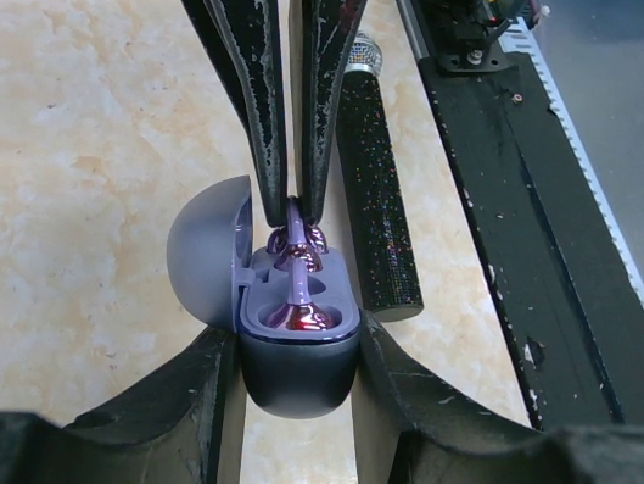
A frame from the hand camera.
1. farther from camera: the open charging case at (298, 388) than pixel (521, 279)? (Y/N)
N
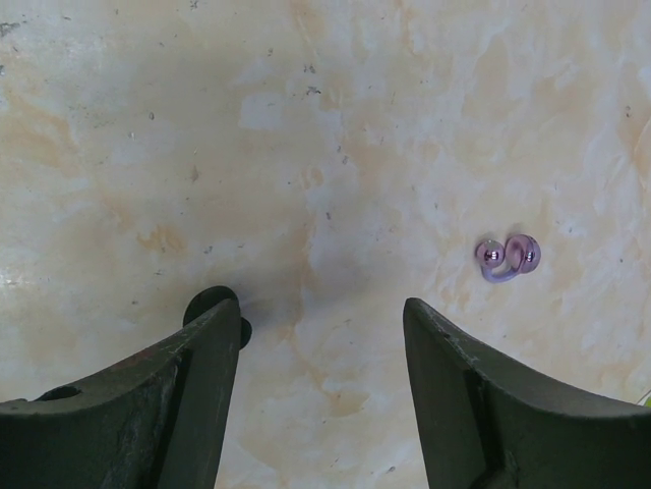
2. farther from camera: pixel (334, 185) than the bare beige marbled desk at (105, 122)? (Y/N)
Y
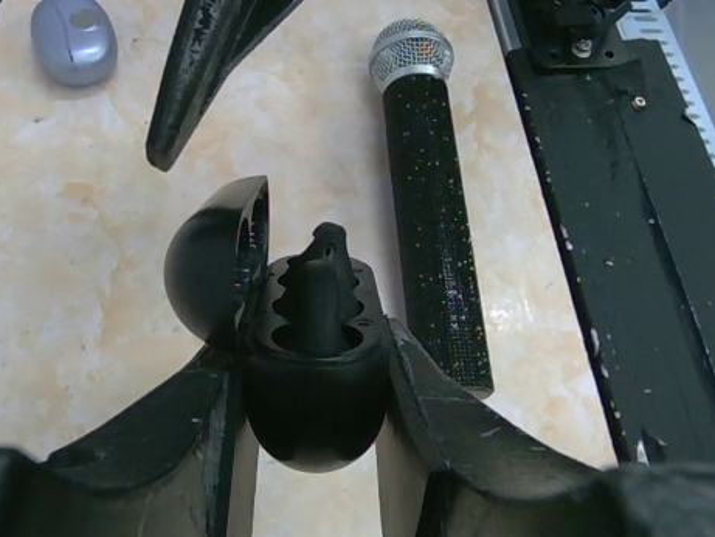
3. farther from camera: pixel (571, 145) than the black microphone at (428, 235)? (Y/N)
Y
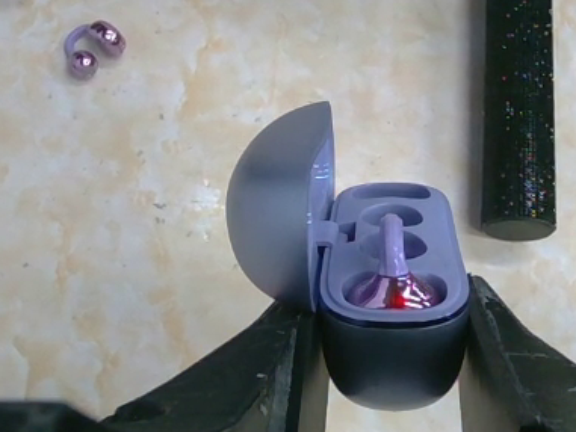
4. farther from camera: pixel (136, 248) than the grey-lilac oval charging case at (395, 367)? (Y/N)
Y
